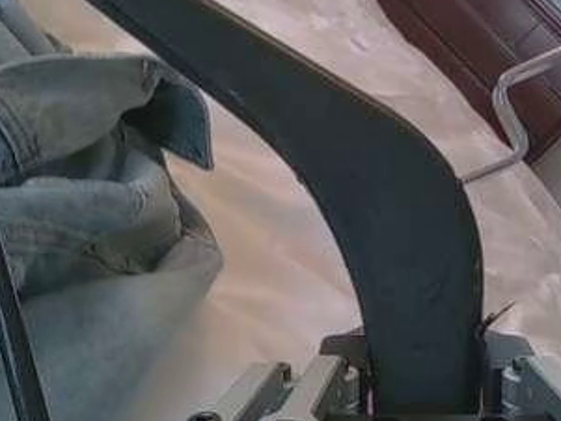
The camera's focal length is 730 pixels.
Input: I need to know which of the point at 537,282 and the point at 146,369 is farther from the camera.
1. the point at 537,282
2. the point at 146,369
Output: 1.
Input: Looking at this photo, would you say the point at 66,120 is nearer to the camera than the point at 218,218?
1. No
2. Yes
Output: 2.
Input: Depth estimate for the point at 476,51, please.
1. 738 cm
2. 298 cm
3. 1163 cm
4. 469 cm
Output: 2.
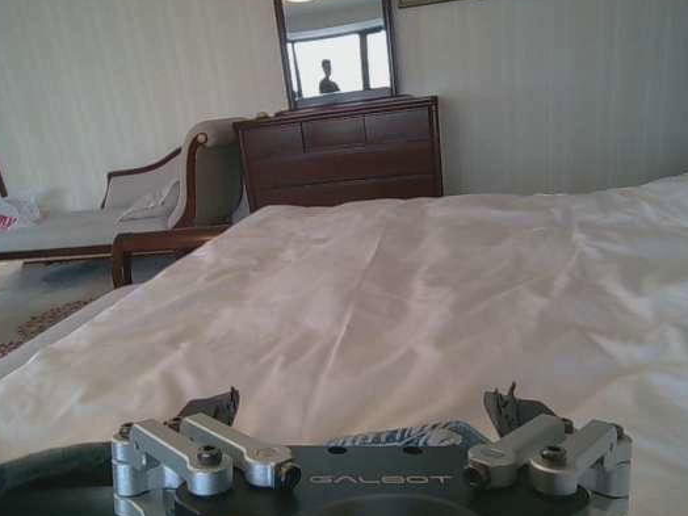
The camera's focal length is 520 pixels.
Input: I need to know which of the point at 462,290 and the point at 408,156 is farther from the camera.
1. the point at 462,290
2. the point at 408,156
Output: 2.
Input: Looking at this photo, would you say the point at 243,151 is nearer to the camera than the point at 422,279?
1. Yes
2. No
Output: 2.
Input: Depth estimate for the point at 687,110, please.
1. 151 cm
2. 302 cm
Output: 2.
